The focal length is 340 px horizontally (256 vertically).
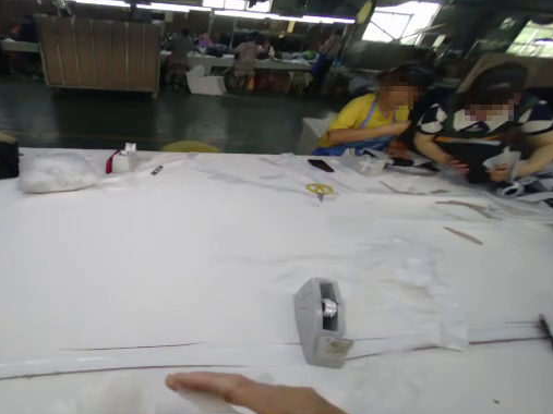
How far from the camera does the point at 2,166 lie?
0.995 metres

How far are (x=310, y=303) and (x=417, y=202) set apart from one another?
3.157ft

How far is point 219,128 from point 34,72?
4.943m

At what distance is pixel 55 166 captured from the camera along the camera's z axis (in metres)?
0.984

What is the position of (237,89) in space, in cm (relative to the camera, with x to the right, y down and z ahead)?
(-88.3, -331.1, 750.5)

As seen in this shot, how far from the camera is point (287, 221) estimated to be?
1151 millimetres

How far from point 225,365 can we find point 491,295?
2.413 feet

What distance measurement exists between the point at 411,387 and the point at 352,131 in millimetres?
1569

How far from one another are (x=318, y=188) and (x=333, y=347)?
3.137 ft

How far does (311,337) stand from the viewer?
0.680 metres

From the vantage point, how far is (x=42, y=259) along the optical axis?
0.702m

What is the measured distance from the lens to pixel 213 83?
20.227 ft

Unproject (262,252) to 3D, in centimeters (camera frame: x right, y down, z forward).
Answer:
(-4.2, 17.1, 95.5)

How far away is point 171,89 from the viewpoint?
5887mm

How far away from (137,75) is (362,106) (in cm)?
443.1

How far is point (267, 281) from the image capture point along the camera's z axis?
834mm

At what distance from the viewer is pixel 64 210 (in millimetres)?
947

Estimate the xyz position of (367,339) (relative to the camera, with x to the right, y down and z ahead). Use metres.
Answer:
(0.181, 0.368, 0.748)
